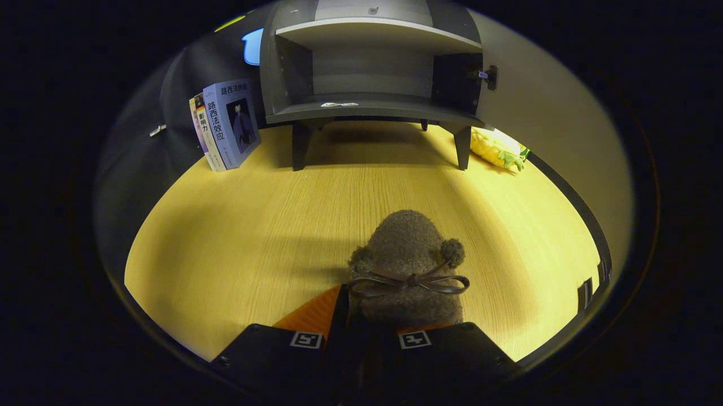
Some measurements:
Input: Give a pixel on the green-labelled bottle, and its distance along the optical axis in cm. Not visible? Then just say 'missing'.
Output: missing
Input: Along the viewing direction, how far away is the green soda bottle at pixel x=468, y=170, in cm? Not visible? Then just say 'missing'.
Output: missing
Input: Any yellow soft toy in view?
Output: Yes.
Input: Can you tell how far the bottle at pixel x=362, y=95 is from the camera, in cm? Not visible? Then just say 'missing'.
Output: missing
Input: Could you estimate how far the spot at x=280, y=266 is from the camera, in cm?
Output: 17.3cm from the camera.
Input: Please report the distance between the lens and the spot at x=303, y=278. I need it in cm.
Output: Somewhere near 16.5cm.
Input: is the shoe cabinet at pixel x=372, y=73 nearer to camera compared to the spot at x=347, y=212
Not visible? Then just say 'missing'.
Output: No.
